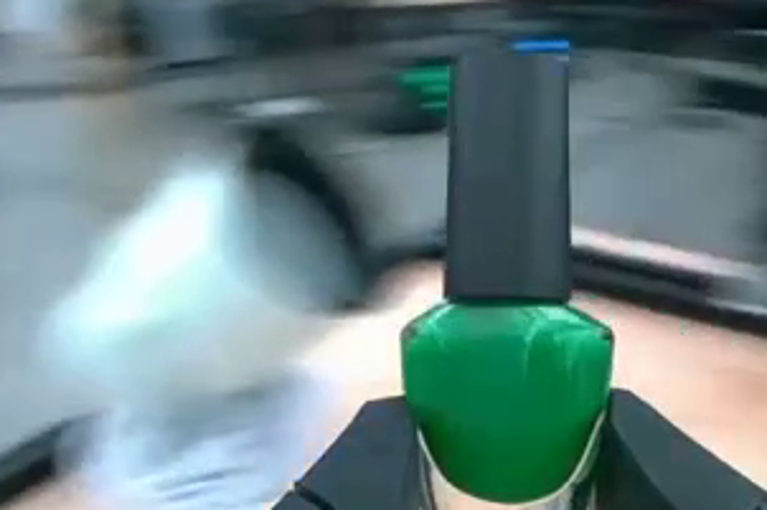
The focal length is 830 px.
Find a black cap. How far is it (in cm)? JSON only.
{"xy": [509, 257], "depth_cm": 9.6}
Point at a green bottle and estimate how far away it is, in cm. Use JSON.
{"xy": [509, 353], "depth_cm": 9.2}
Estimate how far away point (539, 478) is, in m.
0.094
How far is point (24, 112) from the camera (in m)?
3.766
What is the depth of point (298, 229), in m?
0.449
